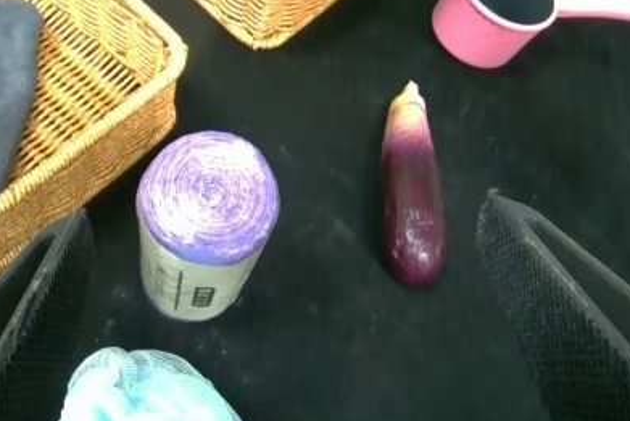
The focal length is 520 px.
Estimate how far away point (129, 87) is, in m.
0.36
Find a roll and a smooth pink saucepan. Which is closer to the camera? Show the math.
Roll: at (208, 187), depth ≈ 22.9 cm
Smooth pink saucepan: at (501, 2), depth ≈ 43.8 cm
Comparison: 22.9 < 43.8
Answer: roll
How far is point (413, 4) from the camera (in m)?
0.46
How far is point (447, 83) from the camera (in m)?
0.44
